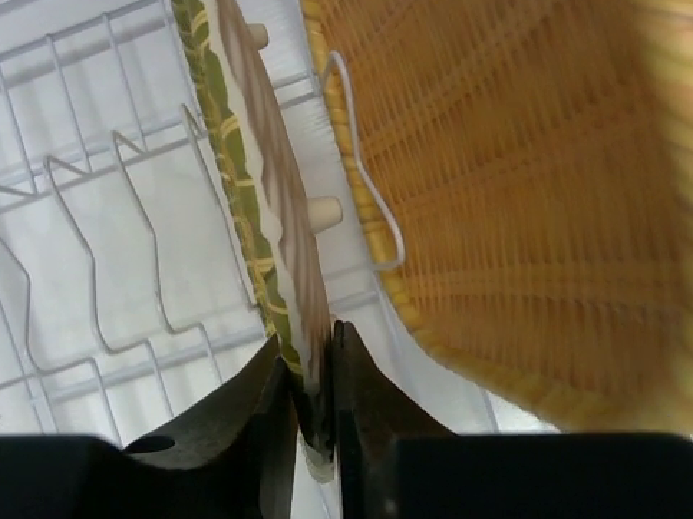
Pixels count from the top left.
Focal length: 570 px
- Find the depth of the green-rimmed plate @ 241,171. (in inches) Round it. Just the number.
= 4
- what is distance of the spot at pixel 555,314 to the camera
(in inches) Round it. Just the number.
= 6
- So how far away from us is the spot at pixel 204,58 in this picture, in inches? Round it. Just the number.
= 5
